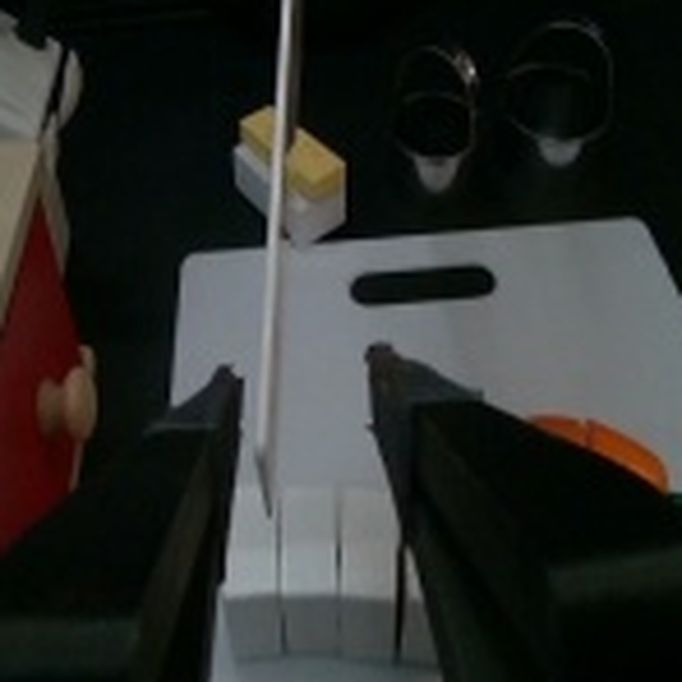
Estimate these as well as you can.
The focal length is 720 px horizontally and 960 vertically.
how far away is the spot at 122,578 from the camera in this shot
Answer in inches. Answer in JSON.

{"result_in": 3.1}

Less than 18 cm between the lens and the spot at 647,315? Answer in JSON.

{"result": false}

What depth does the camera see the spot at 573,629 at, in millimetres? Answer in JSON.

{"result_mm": 75}

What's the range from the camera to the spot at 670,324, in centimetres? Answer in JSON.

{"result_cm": 38.5}

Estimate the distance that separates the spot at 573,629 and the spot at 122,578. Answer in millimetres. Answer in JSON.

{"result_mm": 47}

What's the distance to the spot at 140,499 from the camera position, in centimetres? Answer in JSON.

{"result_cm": 9.3}

